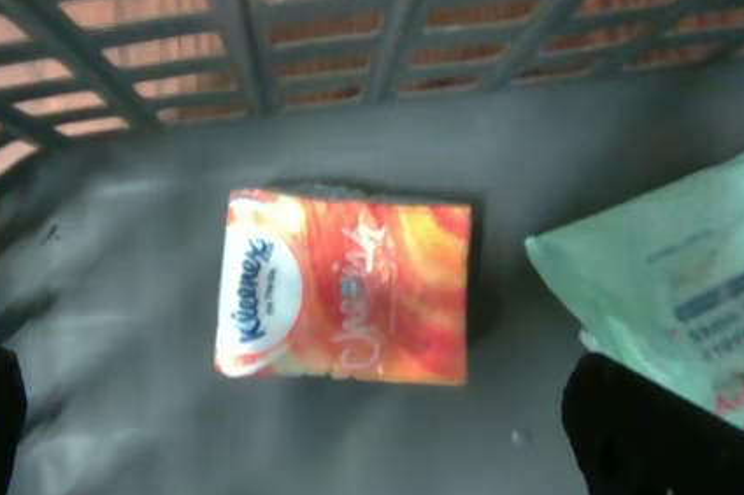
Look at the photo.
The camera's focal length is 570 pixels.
Question: Compared with the spot now at the image centre, does the mint-green package slip out of the picture earlier or later when the camera turns right?
Answer: later

Question: If the mint-green package were exchanged with the packet at pixel x=343, y=278, would the mint-green package have to travel rightward in the camera's view?
Answer: no

